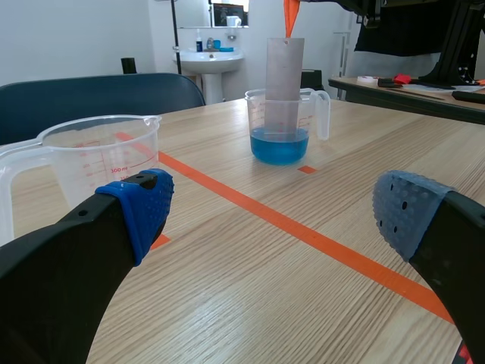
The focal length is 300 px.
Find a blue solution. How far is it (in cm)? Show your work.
Location: (270, 151)
Opposite edges: (251, 145), (306, 147)
Size in the image = √((306 − 251)² + (147 − 145)²) = 55 px
Physical size ≈ 7.4 cm
Depth = focal length × physical size ÷ size in the image = 300 × 7.4 ÷ 55 = 40.4 cm
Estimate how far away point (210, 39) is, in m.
2.406
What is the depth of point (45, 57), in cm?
187.8
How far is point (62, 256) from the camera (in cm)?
6.6
